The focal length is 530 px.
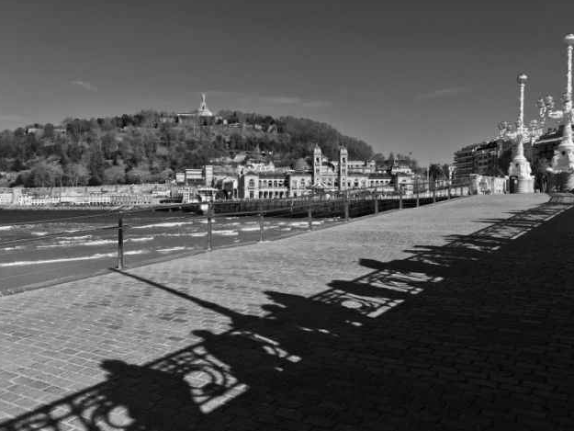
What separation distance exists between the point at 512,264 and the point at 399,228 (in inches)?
260

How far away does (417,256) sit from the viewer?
9.48m

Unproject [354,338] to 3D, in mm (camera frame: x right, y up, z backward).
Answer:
(608, -1101, -4737)

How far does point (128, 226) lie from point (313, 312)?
451 centimetres

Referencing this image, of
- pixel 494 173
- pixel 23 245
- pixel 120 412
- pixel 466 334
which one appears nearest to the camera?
pixel 120 412

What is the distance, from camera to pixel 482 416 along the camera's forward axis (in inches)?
124

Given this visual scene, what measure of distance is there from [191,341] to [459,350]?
2302 millimetres

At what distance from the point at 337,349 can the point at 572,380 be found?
1.75 m

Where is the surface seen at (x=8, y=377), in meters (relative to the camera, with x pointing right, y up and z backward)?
(-2.02, -1.17, -3.89)

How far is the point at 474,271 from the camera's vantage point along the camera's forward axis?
26.2 feet

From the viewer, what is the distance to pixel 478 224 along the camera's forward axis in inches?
603

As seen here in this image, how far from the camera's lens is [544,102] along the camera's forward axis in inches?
1422

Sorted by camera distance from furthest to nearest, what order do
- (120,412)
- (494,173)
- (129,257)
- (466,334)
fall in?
(494,173) → (129,257) → (466,334) → (120,412)

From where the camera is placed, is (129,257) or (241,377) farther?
(129,257)

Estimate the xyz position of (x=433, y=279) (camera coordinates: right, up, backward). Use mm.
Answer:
(2045, -901, -7396)

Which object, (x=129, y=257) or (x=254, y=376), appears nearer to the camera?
(x=254, y=376)

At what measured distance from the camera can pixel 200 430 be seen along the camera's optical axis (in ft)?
9.99

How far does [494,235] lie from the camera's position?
12.4 meters

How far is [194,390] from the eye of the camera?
3622 mm

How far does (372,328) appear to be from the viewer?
5046 millimetres

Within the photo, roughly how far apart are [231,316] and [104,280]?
3095 millimetres

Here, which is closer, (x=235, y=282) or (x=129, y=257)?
(x=235, y=282)

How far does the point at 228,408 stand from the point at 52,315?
3197 millimetres
